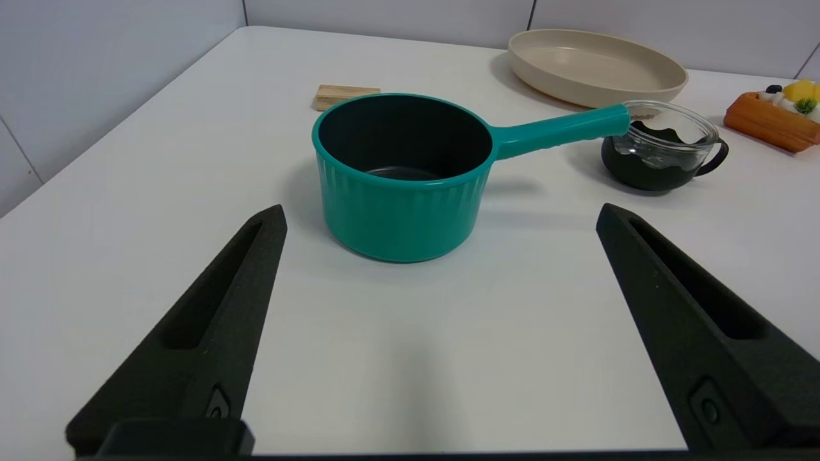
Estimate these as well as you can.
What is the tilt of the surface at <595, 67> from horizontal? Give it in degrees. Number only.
11

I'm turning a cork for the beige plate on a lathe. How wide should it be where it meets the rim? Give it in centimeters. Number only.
20

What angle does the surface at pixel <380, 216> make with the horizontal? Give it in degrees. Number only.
89

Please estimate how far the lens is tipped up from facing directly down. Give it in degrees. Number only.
49

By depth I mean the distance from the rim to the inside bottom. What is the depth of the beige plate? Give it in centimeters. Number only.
3

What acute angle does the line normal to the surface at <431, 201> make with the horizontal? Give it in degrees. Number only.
2

